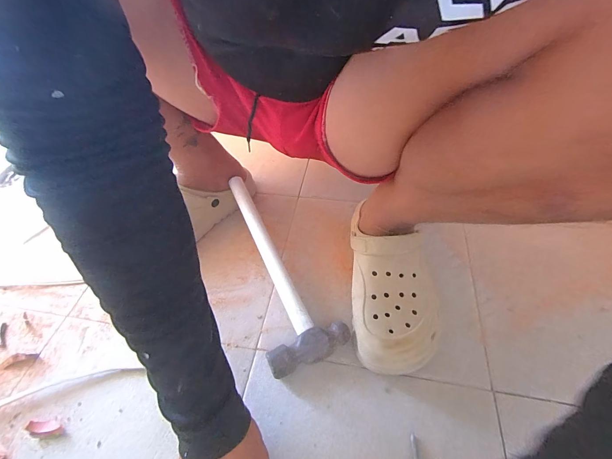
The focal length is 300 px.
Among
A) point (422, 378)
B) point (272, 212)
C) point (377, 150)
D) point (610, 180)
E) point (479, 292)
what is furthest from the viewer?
point (272, 212)

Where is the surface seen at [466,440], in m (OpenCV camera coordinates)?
(0.170, 0.224, 0.314)

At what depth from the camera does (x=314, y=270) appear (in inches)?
18.60

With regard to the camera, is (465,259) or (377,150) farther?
(465,259)

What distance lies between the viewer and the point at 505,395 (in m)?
0.339

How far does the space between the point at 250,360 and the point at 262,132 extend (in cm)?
29.8

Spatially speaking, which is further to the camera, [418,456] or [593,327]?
[593,327]

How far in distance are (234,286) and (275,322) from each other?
0.294 ft

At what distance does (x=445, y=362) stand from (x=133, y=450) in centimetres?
37.3

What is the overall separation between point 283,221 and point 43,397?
398 millimetres

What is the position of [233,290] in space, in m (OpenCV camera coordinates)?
(-0.111, 0.093, 0.453)

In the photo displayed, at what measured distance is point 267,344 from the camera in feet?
1.304

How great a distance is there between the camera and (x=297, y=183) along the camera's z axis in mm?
610

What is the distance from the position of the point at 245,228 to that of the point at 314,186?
16.5 centimetres

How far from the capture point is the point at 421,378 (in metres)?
0.356

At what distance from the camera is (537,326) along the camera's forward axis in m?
0.393

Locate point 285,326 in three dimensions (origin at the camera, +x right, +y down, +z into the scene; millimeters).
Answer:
(-29, 135, 413)

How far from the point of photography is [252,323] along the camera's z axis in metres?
0.416

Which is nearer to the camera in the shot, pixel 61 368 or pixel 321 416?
pixel 321 416

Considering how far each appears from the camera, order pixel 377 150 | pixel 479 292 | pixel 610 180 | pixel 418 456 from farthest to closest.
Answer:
pixel 479 292
pixel 418 456
pixel 377 150
pixel 610 180

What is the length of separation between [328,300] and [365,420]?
6.13 inches

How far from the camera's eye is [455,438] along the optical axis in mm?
315

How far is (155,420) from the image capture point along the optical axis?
339 millimetres
